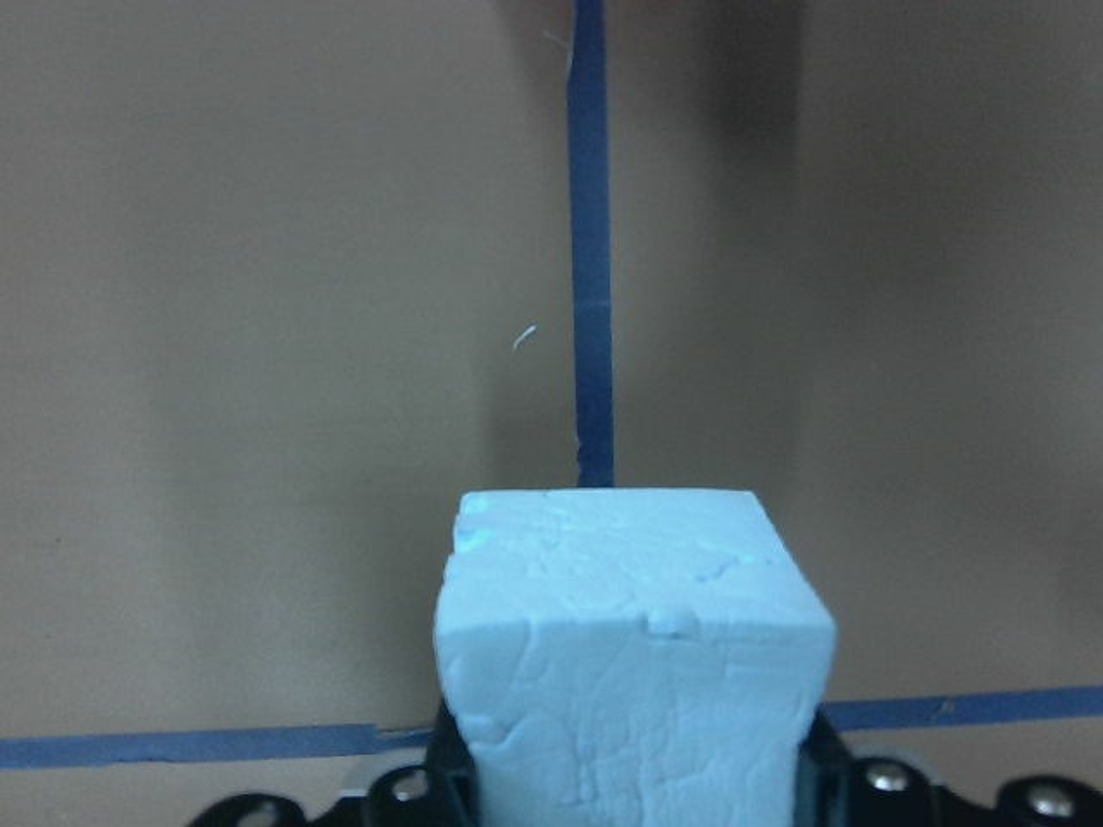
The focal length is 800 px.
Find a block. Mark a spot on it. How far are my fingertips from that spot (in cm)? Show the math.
Where the fingertips would meet: at (618, 703), depth ≈ 16.0 cm
Block: at (633, 638), depth ≈ 12.5 cm
Forward = object depth − fingertip depth = 12.5 − 16.0 = -3.5 cm
Right of the fingertips ≈ 0.0 cm
Down from the fingertips ≈ -2.3 cm
Straight-line distance = √(forward² + right² + down²) = √((-3.5)² + 0.0² + (-2.3)²) = 4.2 cm
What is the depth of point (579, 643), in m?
0.125
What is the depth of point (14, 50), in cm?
20.6
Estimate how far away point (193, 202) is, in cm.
21.5
